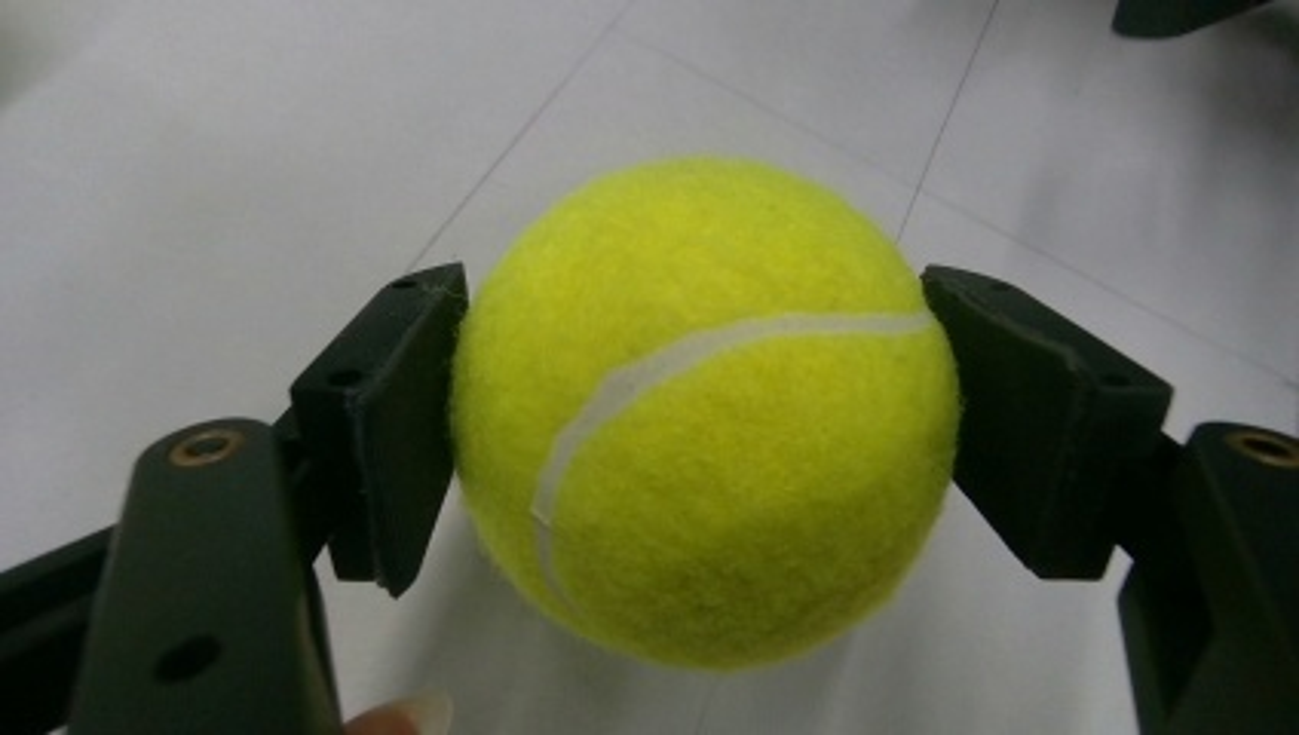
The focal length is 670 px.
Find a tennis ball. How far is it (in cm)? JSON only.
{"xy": [706, 402], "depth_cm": 7.3}
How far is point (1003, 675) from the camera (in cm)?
12.8
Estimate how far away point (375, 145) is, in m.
0.15
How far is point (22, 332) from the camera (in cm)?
12.0
